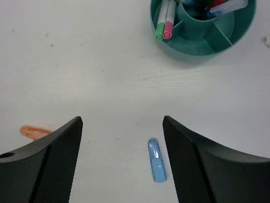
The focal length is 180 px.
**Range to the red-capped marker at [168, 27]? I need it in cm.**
25.9 cm

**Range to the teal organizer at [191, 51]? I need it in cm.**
33.7 cm

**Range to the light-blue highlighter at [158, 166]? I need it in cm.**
36.2 cm

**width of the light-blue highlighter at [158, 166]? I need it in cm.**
2.4 cm

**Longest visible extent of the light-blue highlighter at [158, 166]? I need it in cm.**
8.9 cm

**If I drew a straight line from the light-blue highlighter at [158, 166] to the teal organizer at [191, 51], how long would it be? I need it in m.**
0.231 m

